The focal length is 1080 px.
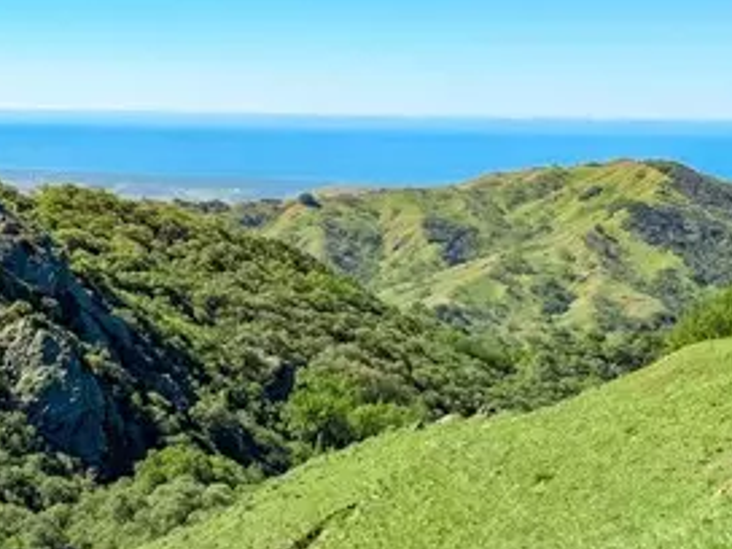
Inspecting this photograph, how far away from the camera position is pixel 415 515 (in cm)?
3986

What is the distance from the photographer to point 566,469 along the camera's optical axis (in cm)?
3969

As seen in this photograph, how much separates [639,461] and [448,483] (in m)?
7.61

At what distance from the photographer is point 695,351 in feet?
178

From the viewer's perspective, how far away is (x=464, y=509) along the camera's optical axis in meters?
39.3

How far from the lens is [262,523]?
4788cm

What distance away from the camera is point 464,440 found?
48.2 metres

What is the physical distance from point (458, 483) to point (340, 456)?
16801 millimetres

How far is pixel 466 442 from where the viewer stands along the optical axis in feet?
156

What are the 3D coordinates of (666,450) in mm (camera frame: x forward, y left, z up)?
(38339, -10165, -6043)

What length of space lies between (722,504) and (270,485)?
36695mm

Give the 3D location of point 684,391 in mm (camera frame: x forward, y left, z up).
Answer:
(45354, -12776, -4743)

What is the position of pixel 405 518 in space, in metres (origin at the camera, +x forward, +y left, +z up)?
(40.01, -1.34, -8.91)

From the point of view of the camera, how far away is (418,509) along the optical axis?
40370mm

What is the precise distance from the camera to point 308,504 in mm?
46995

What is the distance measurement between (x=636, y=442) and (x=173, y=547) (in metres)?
23.6
